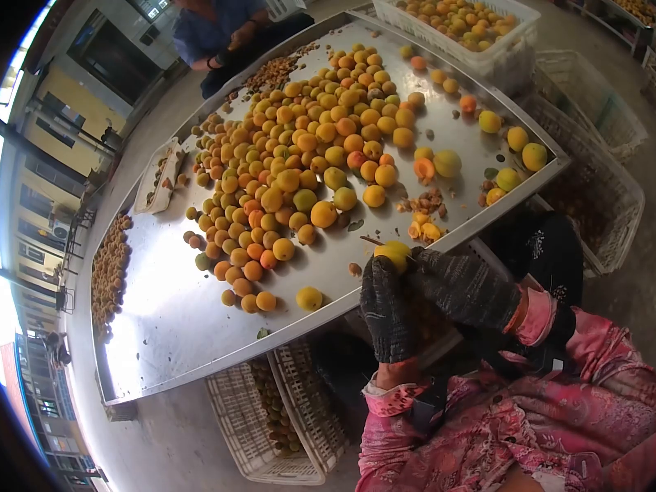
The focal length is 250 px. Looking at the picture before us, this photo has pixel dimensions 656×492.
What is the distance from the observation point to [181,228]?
745mm

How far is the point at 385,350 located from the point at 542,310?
182 mm

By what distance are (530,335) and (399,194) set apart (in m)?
0.34

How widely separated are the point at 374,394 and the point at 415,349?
35.0cm

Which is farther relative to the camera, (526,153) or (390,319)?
(526,153)

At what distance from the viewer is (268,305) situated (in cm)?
49.6

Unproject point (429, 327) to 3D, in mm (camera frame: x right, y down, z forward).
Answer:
(252, 210, 579)

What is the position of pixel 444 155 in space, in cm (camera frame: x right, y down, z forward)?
(20.6, -16.3, 39.7)

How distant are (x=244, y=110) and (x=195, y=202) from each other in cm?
36.6

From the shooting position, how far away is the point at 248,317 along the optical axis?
0.53 m

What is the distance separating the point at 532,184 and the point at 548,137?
0.401ft

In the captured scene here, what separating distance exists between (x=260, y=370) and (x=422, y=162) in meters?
0.89

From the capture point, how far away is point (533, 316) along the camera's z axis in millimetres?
192

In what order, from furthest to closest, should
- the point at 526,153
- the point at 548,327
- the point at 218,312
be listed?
the point at 218,312, the point at 526,153, the point at 548,327

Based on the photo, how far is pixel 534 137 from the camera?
0.33 meters

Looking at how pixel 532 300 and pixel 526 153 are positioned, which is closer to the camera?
pixel 532 300

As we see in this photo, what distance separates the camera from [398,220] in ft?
1.53

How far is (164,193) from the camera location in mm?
784

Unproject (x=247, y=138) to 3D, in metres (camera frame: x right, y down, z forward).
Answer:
(-0.239, -0.305, 0.654)

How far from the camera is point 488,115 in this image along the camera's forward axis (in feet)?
1.23

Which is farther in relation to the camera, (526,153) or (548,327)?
(526,153)

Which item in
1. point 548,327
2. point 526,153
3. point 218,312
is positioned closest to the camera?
point 548,327

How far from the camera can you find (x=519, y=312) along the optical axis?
199mm
